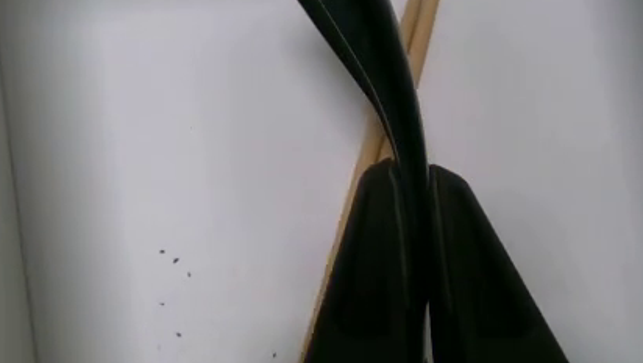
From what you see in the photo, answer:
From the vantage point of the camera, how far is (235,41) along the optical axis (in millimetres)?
187

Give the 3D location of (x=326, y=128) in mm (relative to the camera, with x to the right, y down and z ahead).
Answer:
(2, -19, 182)

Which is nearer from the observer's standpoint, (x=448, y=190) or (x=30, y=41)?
(x=448, y=190)

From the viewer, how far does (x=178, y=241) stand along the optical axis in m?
0.179

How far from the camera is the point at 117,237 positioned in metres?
0.180

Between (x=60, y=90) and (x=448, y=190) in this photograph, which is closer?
(x=448, y=190)

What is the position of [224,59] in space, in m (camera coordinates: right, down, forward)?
(-0.034, -0.044, 0.187)

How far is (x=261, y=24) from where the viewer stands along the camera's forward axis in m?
0.188

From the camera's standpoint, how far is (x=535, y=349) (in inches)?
2.81

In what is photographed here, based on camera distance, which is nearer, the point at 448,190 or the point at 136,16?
the point at 448,190

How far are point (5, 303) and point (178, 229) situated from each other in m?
0.054

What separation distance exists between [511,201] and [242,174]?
9.5 centimetres

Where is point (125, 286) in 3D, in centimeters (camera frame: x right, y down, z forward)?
(-6.5, 3.5, 17.8)

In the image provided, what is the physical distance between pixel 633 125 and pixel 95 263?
0.198 metres

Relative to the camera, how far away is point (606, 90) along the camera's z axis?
0.598ft

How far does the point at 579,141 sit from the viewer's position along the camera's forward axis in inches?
7.09

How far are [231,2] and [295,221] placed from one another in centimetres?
8.2

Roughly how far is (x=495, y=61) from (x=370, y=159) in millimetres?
60

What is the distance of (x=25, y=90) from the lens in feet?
0.614

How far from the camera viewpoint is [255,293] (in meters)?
0.175

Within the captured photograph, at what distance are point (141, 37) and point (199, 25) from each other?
0.81 inches
